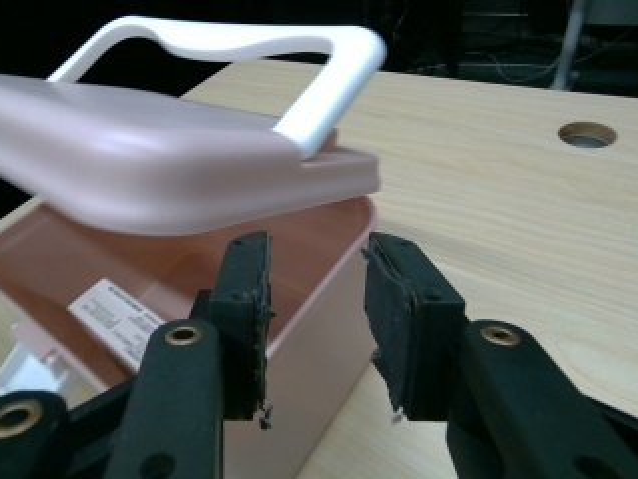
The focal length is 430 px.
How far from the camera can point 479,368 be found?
65 mm

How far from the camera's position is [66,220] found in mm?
298

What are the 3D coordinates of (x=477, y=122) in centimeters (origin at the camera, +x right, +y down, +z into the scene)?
(17.6, -13.1, 50.2)

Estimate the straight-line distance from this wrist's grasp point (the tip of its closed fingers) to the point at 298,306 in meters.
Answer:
0.24

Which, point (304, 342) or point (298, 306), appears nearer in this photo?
point (304, 342)

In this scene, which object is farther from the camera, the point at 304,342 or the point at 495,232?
the point at 495,232

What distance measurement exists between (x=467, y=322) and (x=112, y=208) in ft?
0.33

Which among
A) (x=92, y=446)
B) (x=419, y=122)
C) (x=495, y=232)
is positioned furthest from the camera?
(x=419, y=122)

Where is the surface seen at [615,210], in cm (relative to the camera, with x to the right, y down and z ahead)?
(24.4, -2.4, 38.0)

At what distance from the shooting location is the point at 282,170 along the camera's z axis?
157 millimetres

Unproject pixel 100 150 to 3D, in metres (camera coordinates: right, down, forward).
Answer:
(-0.063, -0.026, 0.120)

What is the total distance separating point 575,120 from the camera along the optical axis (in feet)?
1.58

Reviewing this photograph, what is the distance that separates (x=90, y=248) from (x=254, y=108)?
0.36 metres

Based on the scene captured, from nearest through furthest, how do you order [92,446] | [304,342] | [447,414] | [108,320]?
[92,446] → [447,414] → [304,342] → [108,320]

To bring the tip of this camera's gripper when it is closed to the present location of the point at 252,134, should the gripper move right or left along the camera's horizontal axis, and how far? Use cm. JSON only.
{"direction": "left", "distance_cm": 2.2}

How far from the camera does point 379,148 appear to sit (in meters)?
0.49

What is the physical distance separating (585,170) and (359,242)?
1.025ft

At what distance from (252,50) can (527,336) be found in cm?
19.5

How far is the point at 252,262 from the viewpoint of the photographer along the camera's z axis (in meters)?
0.09

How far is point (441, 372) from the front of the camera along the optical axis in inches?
3.08

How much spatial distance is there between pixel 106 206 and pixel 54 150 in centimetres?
3.1

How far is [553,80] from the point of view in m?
1.74

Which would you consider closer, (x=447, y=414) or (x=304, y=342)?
(x=447, y=414)

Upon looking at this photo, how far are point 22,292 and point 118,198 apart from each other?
22.0 cm

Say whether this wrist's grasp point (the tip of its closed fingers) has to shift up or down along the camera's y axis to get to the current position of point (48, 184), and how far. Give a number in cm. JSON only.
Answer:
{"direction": "up", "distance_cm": 2.5}

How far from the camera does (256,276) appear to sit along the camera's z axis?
0.08 m

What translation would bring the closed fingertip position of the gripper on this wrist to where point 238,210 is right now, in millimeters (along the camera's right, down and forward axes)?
(-26, -16, 32)
